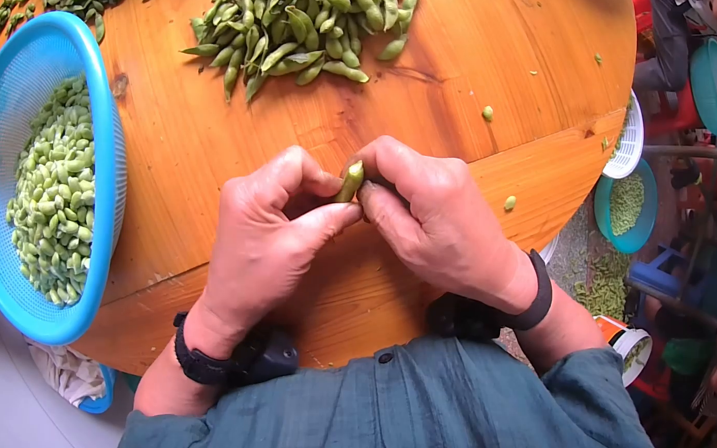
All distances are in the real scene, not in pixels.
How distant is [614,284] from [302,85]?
1.700m

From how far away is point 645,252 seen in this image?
1206 mm

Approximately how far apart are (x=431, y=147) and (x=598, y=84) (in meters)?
0.228

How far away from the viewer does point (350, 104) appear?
0.785 feet

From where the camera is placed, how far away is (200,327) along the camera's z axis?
18.5 cm

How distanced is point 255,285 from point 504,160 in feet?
0.742

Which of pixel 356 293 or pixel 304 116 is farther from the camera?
pixel 356 293

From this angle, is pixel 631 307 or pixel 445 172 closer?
pixel 445 172

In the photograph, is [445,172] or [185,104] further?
[185,104]

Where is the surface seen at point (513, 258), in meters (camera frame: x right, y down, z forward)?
(0.104, 0.023, 0.195)

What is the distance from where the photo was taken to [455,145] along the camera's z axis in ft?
0.825

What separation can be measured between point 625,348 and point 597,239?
53.2cm

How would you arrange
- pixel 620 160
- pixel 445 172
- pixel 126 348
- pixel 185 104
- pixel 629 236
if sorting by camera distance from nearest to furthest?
1. pixel 445 172
2. pixel 185 104
3. pixel 126 348
4. pixel 620 160
5. pixel 629 236

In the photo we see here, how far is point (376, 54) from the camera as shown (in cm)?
23.2

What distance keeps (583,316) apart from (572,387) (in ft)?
0.235

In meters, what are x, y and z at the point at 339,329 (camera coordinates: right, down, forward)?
(-0.017, 0.094, 0.274)

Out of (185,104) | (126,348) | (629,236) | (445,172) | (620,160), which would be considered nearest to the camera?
(445,172)

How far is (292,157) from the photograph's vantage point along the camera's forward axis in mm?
180

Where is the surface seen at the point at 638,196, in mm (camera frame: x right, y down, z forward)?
(1324, -128, 1059)

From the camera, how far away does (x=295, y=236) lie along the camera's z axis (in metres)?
0.187

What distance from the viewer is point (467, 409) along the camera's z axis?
180mm

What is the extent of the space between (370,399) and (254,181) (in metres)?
0.170

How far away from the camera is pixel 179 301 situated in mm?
254
